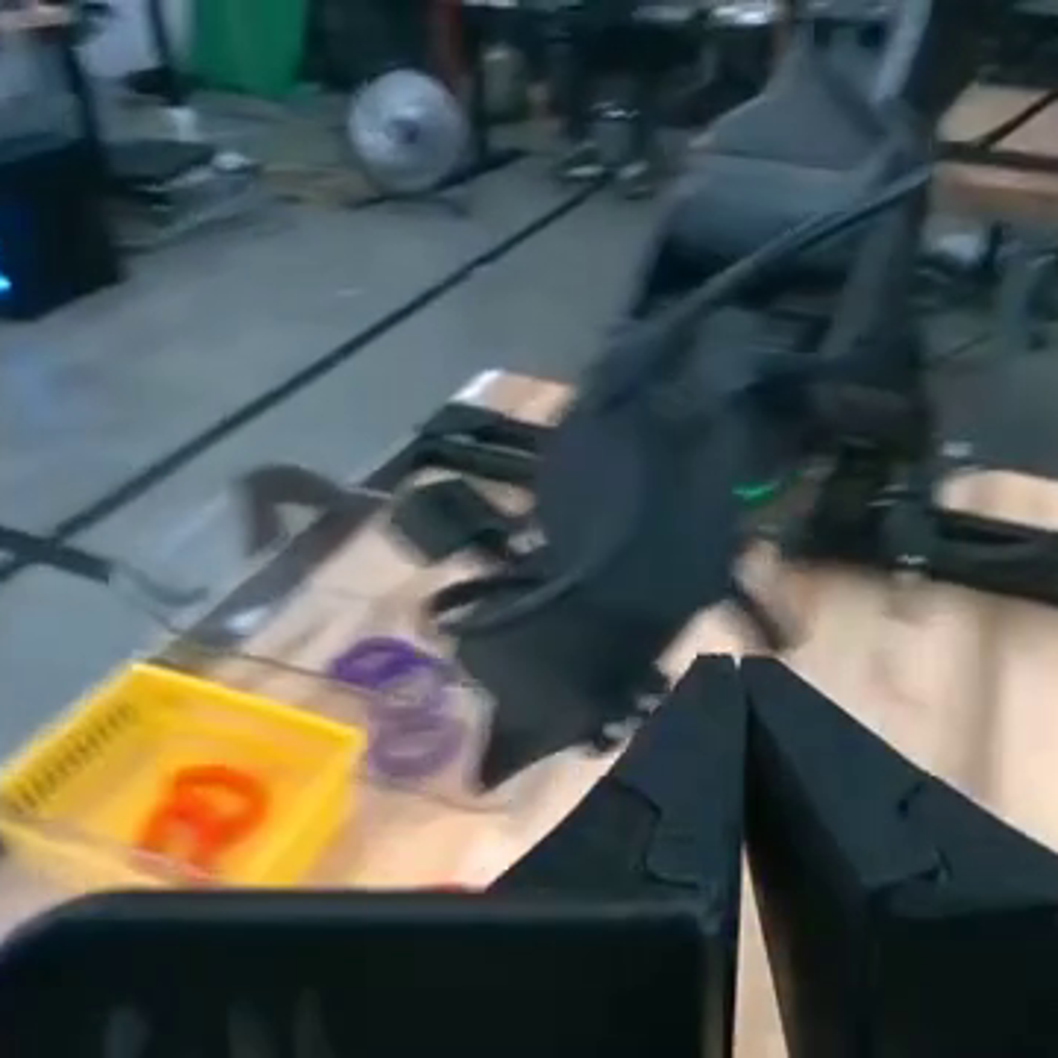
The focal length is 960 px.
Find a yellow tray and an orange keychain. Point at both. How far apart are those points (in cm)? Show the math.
Yellow tray: pixel (72, 797), depth ≈ 49.2 cm
Orange keychain: pixel (210, 812), depth ≈ 50.6 cm
Offset across the image ≈ 6.7 cm
Depth offset = 50.6 - 49.2 = 1.4 cm
Straight-line distance = sqrt(offset across the image^2 + depth offset^2) = sqrt(6.7^2 + 1.4^2) = 6.8 cm
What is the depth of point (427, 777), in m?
0.543
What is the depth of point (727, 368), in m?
0.270
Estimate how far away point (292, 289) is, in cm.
352.1
